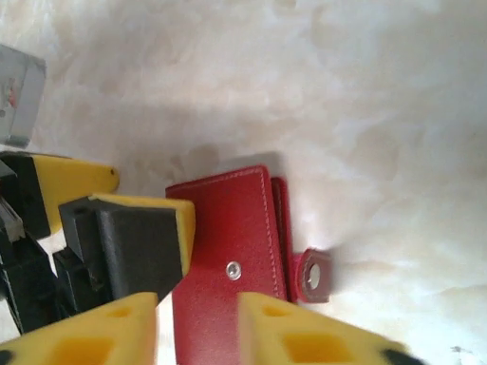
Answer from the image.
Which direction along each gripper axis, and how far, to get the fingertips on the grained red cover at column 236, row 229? It's 21 millimetres right, 38 millimetres down and 89 millimetres forward.
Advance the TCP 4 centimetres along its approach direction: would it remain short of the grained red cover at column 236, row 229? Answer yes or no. Yes
